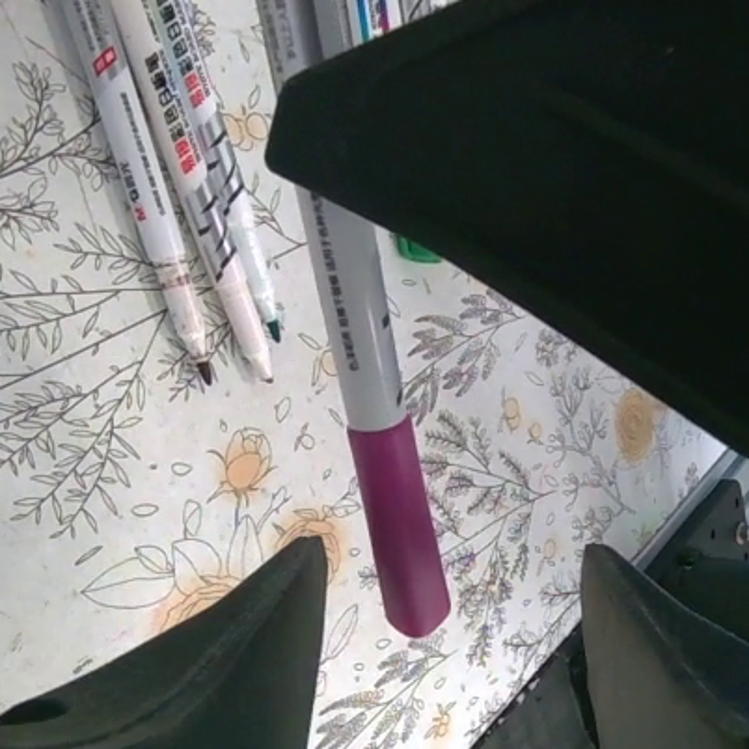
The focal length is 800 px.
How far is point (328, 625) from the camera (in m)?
0.268
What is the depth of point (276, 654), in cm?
10.6
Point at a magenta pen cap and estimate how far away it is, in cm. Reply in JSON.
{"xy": [408, 559], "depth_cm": 13.9}
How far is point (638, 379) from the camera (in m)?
0.097
